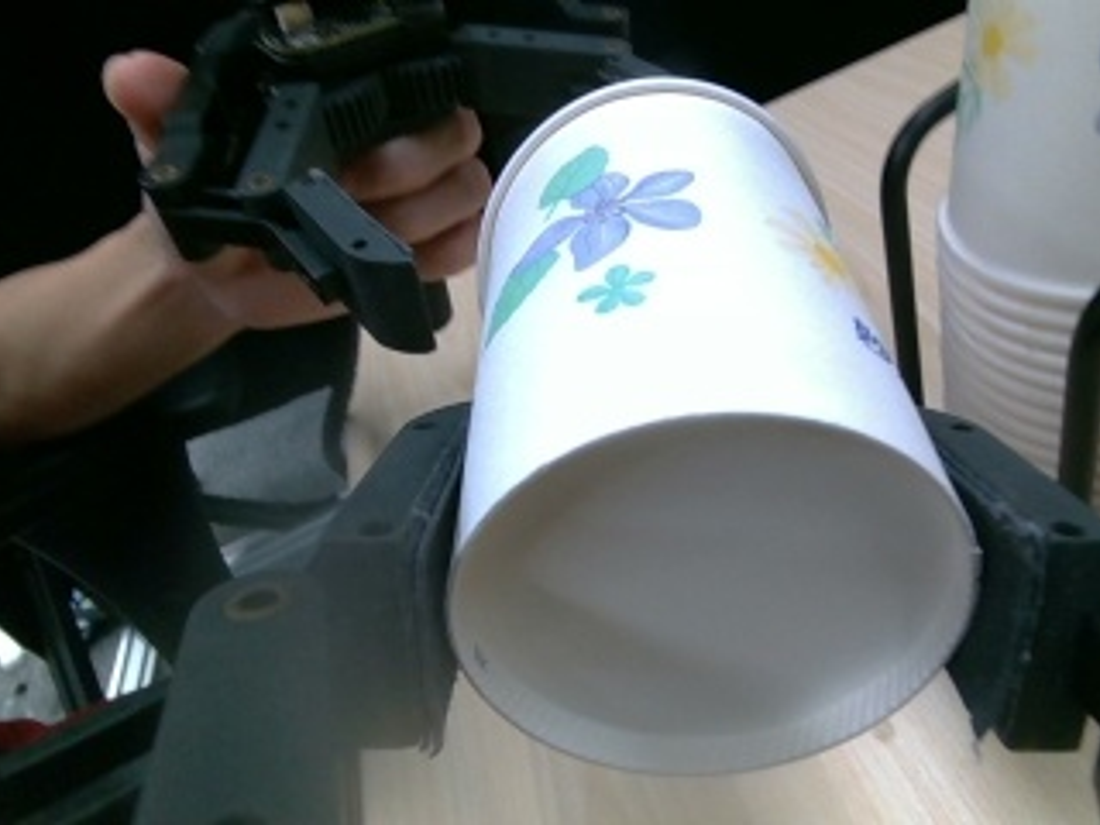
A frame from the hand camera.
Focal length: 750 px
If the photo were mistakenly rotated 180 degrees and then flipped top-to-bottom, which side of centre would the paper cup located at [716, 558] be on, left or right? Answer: left
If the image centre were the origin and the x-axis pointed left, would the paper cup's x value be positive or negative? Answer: negative
